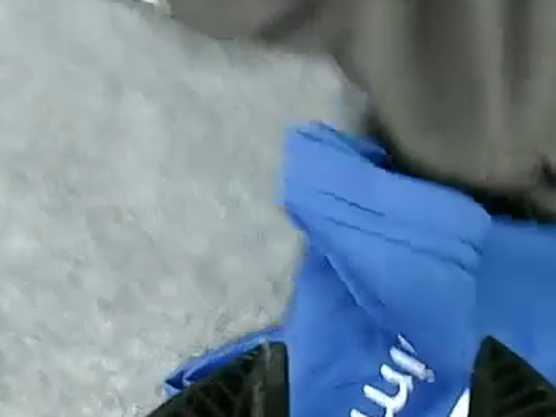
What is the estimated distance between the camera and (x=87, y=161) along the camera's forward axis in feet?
0.741

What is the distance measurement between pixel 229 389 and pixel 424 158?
0.099 meters

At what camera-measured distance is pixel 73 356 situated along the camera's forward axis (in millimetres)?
239

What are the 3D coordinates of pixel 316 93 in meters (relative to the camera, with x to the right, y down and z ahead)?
(0.012, -0.034, 0.218)

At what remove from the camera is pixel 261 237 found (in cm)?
22.7

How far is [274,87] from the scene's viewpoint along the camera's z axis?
21.9 centimetres

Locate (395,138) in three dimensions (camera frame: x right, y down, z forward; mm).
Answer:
(32, -19, 195)

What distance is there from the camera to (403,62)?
19.4 centimetres

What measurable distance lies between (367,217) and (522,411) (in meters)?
0.080

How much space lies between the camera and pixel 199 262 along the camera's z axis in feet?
0.754

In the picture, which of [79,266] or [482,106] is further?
[79,266]

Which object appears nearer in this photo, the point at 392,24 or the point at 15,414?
the point at 392,24

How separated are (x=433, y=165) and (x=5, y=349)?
0.151m

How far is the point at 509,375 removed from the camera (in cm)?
11.5

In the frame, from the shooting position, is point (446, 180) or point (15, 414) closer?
point (446, 180)

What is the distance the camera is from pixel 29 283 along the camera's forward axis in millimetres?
235

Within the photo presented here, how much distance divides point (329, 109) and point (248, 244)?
0.049 metres

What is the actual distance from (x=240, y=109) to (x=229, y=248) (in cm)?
4.4

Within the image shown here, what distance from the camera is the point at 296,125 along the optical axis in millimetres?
220

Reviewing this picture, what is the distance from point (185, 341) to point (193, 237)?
3.5 cm

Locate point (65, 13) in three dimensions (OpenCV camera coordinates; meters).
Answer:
(-0.062, -0.057, 0.218)
